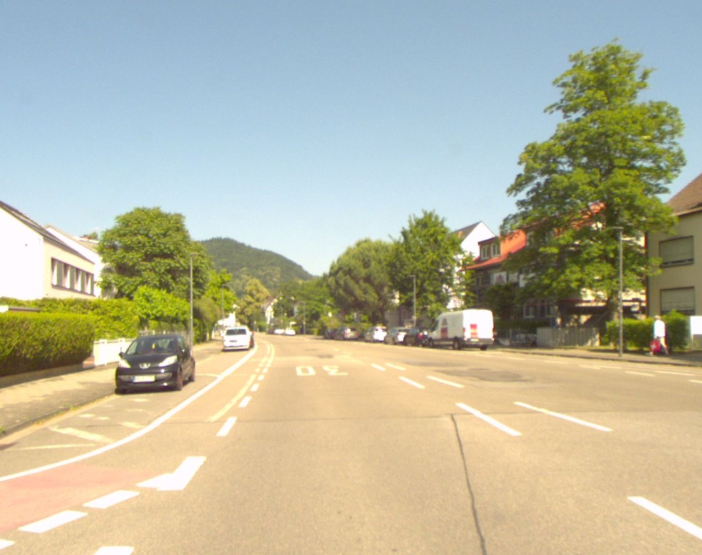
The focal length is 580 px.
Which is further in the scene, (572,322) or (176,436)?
(572,322)

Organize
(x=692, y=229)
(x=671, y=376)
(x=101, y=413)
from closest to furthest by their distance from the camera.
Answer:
(x=101, y=413) → (x=671, y=376) → (x=692, y=229)

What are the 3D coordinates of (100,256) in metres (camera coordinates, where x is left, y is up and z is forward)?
(20.92, 1.68, 46.66)

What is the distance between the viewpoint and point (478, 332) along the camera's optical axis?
3585cm

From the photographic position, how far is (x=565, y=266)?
37926 millimetres

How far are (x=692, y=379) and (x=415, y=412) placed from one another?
1142 cm

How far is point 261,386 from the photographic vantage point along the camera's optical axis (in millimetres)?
15832

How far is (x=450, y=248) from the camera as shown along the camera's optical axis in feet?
175

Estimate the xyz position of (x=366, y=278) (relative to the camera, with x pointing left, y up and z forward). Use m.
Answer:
(-1.32, -0.25, 64.15)

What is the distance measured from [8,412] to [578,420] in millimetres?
10743

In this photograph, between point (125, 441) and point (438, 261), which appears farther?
point (438, 261)

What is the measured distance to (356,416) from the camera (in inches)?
413

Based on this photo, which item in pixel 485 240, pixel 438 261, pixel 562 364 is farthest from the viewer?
pixel 485 240

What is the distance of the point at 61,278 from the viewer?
34.6m

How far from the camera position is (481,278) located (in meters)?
57.2

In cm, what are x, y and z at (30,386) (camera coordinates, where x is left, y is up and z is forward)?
(900, -304, 1528)

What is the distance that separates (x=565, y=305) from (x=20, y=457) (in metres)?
41.2

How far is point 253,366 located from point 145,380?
10635mm

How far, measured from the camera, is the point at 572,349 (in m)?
33.9

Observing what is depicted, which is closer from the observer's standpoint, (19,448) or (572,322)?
(19,448)

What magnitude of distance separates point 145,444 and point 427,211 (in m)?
50.5

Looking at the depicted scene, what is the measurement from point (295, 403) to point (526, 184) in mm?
29863

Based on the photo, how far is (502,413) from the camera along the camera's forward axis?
34.5ft
